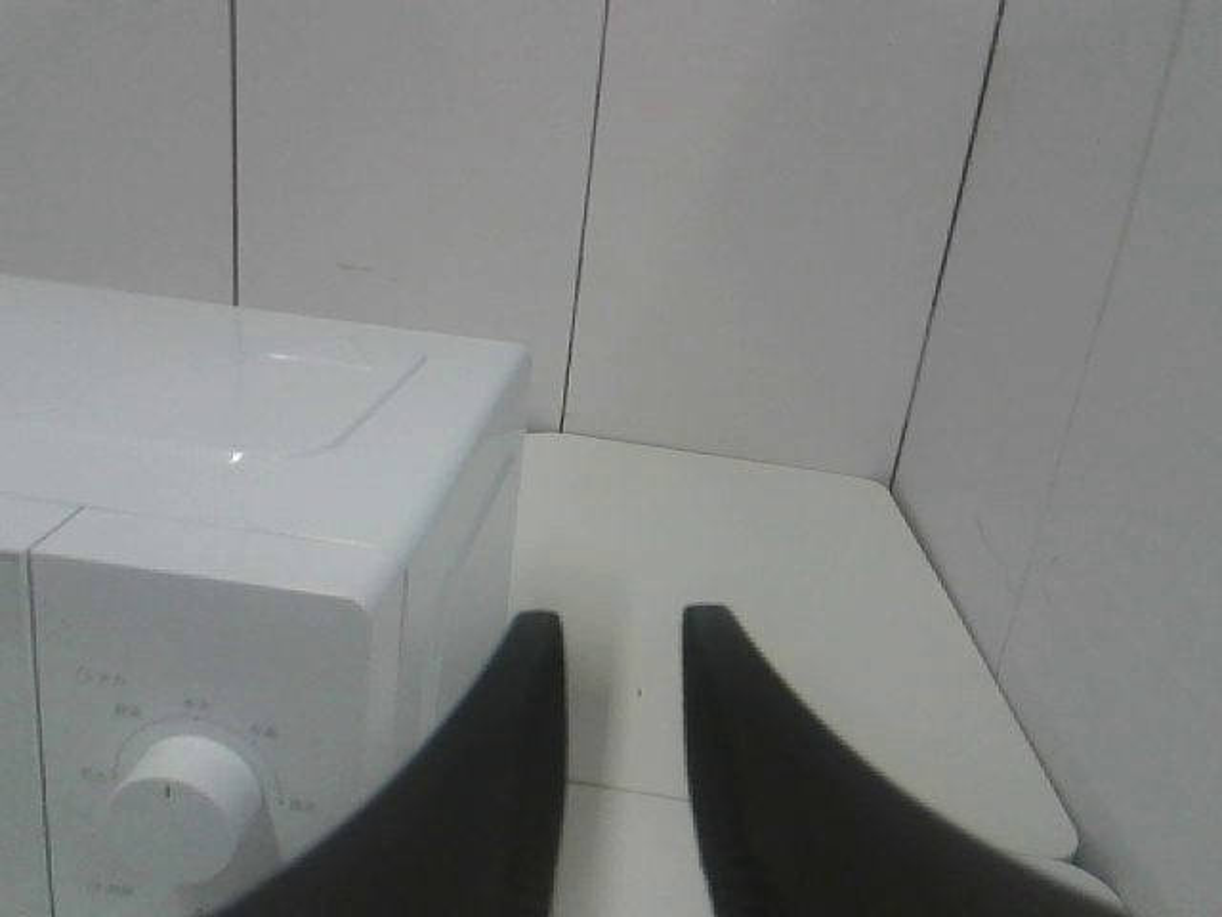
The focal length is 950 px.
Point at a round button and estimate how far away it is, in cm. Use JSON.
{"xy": [184, 807], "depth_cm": 25.3}
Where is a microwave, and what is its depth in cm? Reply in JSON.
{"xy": [260, 505], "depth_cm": 28.6}
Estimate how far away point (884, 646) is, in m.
0.746
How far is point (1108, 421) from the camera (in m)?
0.606
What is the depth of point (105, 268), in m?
0.985
